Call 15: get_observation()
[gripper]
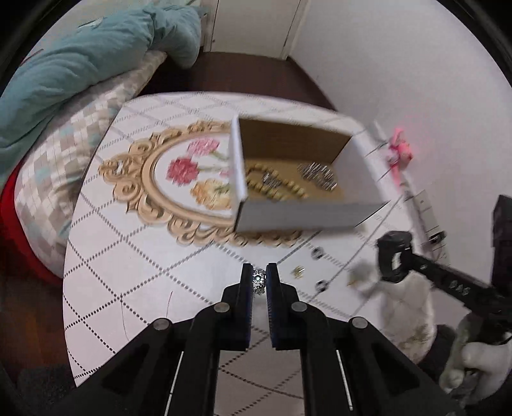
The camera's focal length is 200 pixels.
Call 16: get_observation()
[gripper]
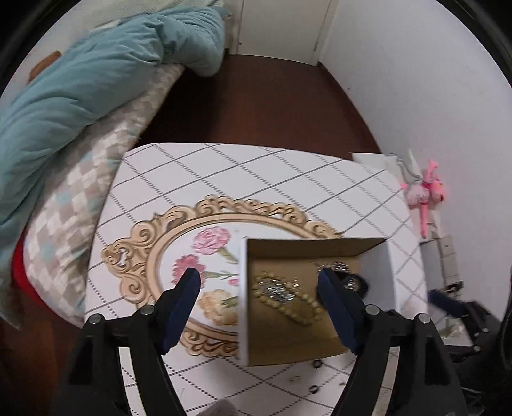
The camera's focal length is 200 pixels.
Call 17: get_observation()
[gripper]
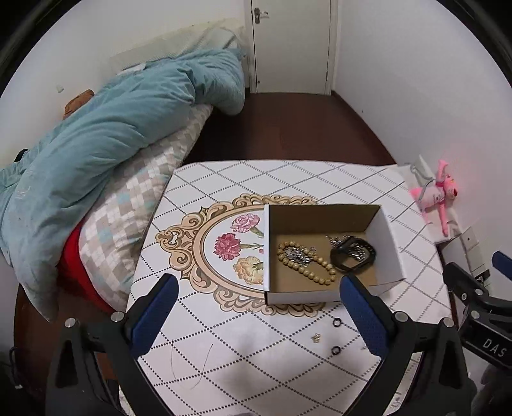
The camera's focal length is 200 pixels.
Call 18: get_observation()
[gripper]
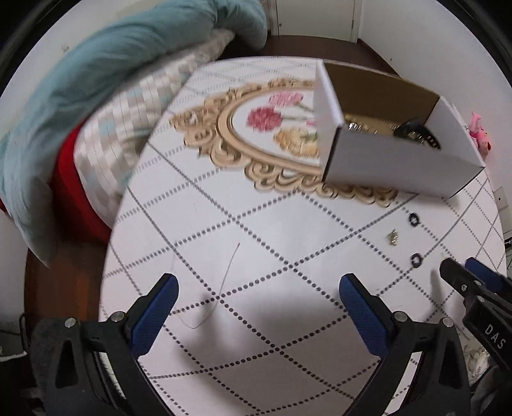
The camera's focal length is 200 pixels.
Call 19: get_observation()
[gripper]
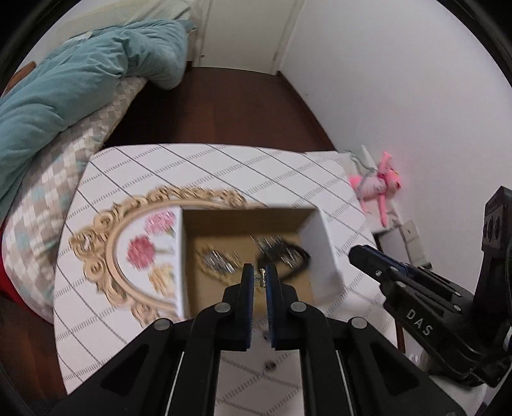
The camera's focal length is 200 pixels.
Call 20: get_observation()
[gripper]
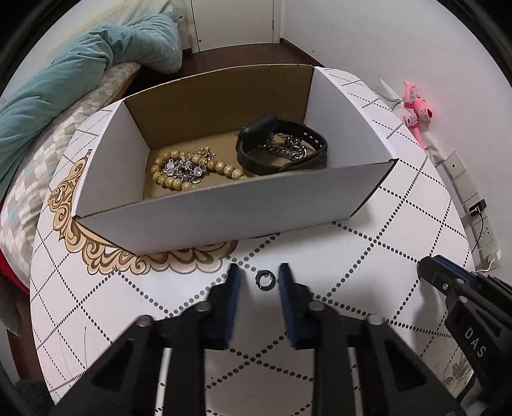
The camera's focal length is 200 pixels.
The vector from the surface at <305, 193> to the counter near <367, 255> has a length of 0.084 meters.
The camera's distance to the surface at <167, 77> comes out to 1.160 meters.
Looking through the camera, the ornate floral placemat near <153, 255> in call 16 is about 0.228 meters away.
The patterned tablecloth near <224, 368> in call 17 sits 0.200 meters from the camera.
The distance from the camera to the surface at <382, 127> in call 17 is 1.087 meters.
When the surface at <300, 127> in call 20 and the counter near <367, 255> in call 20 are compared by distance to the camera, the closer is the counter near <367, 255> in call 20.
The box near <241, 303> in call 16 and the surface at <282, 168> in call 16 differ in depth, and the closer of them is the box near <241, 303> in call 16.
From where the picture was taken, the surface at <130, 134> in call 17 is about 0.347 meters away.
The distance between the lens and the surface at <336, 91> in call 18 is 0.186 meters.
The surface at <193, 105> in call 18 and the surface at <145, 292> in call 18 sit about 0.256 meters from each other.
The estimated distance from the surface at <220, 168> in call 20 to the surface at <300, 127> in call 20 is 0.078 meters.
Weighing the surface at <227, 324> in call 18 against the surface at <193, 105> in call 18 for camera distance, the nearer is the surface at <227, 324> in call 18.
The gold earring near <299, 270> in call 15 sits 0.218 meters from the camera.
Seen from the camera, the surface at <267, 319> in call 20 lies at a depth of 0.117 meters.
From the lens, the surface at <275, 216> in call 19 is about 0.255 meters away.
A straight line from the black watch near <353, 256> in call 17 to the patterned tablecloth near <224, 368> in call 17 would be 0.253 meters long.
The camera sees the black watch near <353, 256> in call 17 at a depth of 0.283 meters.
